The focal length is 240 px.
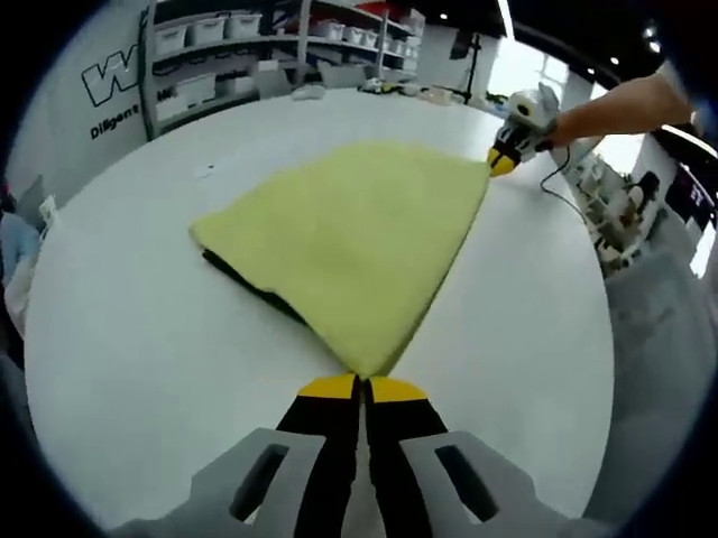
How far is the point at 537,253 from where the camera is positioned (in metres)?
0.224

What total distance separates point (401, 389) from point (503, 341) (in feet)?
0.340

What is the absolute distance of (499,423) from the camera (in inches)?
4.24

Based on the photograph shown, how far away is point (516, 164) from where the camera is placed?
307 mm

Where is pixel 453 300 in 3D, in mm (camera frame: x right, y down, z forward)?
(67, 25, 169)

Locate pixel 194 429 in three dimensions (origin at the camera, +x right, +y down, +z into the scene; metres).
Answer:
(-0.098, 0.094, 0.087)

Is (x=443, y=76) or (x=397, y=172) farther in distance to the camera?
(x=443, y=76)

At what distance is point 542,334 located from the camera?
153 mm

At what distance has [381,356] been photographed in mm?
129

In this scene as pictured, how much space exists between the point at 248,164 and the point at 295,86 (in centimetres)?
231.9

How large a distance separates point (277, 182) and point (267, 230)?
8.7cm

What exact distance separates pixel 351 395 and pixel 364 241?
0.127 m

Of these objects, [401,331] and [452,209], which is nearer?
[401,331]

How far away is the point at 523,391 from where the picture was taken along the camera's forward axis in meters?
0.121

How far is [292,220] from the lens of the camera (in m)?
0.198

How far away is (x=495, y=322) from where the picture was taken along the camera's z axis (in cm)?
15.9

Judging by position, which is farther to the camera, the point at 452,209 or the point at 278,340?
the point at 452,209

